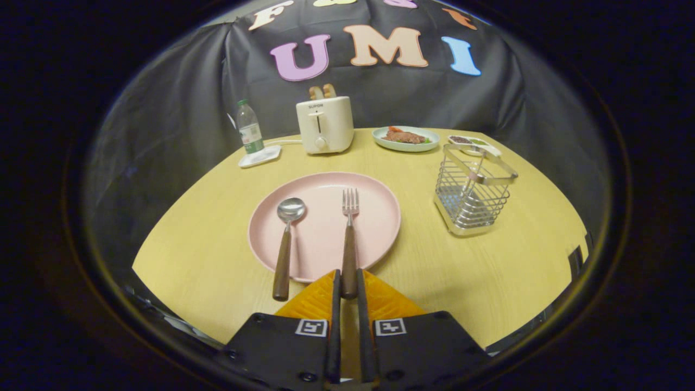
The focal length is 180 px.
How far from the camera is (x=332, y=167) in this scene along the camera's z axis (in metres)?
0.413

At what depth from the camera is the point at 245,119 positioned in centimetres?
40.8

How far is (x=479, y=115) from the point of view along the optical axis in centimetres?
58.5

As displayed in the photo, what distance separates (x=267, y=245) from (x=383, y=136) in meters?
0.506

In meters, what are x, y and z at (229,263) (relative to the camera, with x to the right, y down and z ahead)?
(-0.176, 0.101, 0.198)

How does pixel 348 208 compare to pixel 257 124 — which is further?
pixel 257 124

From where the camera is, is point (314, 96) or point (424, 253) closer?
point (424, 253)

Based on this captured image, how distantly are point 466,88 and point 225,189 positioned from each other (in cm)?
104.2

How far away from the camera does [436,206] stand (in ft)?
0.876

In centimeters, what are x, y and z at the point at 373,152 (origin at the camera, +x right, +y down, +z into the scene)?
(5.9, -15.4, 46.2)

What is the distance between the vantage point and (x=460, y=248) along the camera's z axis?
0.638ft

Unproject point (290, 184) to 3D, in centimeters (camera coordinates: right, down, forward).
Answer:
(-11.1, -3.7, 30.9)

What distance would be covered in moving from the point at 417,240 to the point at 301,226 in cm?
16.7

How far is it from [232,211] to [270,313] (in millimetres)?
256

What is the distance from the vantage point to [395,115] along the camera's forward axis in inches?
27.76

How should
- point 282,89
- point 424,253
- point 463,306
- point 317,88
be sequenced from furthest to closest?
point 282,89 > point 317,88 > point 424,253 > point 463,306

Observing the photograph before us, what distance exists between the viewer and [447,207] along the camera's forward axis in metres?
0.224

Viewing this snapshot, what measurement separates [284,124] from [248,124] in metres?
0.388

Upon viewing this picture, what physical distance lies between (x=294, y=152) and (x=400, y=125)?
510 millimetres

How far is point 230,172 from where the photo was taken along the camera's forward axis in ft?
1.557

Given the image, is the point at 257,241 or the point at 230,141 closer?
the point at 257,241

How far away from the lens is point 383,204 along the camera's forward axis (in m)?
0.262

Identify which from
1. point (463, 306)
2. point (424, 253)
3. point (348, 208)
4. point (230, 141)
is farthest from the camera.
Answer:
point (230, 141)
